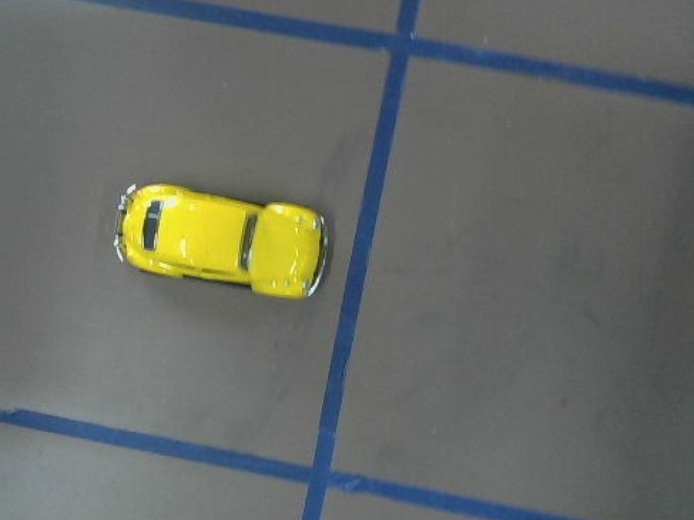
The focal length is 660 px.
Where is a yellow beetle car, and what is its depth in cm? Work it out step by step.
Location: (174, 230)
Edge pixels: (116, 222), (325, 257)
Apparent size = √((325 - 116)² + (257 - 222)²) = 212 px
Real size ≈ 11.4 cm
Distance = focal length × real size / apparent size = 660 × 11.4 / 212 = 35.5 cm
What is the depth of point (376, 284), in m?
0.37
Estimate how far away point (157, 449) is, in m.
0.38
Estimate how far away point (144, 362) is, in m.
0.38
